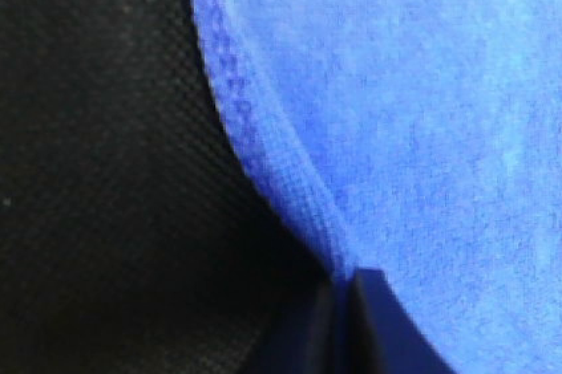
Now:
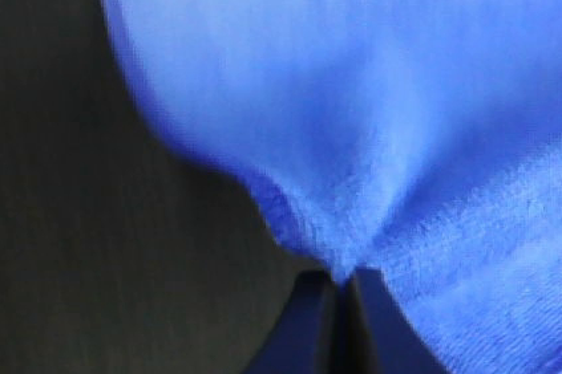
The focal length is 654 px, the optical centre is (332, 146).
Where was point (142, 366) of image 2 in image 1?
out of view
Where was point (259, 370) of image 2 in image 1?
on the gripper
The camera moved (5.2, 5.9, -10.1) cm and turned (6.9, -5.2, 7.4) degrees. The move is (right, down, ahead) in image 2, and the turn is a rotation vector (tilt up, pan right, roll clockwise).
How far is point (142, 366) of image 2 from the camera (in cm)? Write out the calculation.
Same point in image 1: out of view, so can't triangulate
Depth by eye ≈ 21.5 cm
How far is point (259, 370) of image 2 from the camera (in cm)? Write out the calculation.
Same point in image 1: it moves with the camera, so can't triangulate
Depth by eye ≈ 8.4 cm
